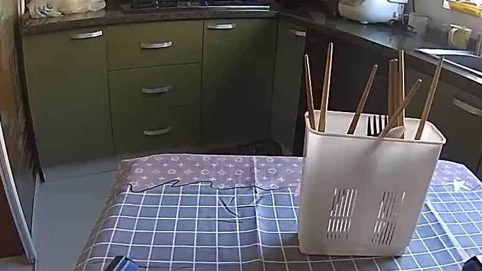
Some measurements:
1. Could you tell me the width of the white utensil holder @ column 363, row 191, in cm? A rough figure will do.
14 centimetres
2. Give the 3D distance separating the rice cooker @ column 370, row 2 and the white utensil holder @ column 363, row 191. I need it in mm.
1511 millimetres
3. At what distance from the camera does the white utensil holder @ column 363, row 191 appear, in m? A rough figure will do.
0.40 metres
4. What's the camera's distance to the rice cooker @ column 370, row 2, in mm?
1695 millimetres
